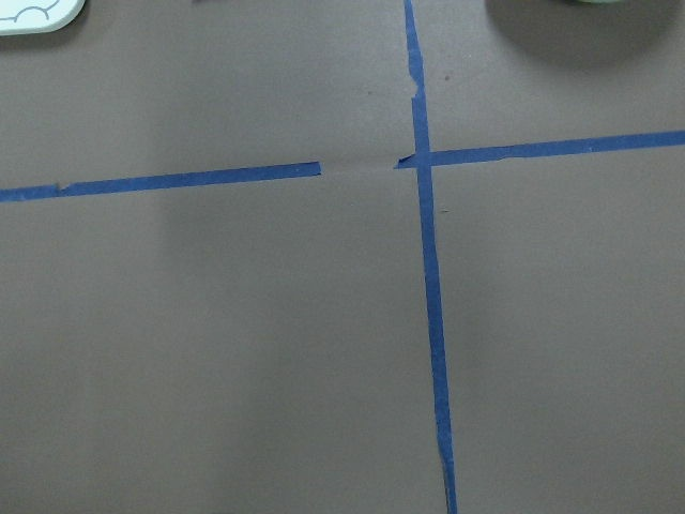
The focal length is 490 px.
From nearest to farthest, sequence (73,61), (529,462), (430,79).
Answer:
(529,462) < (430,79) < (73,61)

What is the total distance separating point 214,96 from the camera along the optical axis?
36.1 cm

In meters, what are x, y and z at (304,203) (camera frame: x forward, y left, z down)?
(0.348, 0.028, -0.036)

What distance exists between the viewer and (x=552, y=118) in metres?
0.341

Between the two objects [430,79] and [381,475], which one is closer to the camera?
[381,475]

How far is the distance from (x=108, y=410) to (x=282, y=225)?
17.6 cm

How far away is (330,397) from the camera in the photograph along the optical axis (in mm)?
333

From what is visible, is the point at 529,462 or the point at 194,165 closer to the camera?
the point at 529,462

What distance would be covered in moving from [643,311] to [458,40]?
8.79 inches

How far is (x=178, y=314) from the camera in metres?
0.347

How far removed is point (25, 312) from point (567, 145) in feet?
1.313

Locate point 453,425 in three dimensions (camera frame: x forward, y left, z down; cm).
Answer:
(32.5, -7.2, 11.2)

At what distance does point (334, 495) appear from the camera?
327 mm

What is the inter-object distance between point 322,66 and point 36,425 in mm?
325

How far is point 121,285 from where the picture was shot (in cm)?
35.2

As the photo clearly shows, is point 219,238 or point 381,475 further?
point 219,238

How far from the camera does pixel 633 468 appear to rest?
0.314 meters

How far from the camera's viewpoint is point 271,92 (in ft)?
1.176

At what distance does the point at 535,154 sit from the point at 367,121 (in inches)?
4.64

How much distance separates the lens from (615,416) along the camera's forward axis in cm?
31.8

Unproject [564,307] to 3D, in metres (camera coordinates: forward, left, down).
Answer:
(0.327, -0.146, 0.035)

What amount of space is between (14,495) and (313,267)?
10.33 inches

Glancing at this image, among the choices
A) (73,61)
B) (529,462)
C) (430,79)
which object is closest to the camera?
(529,462)
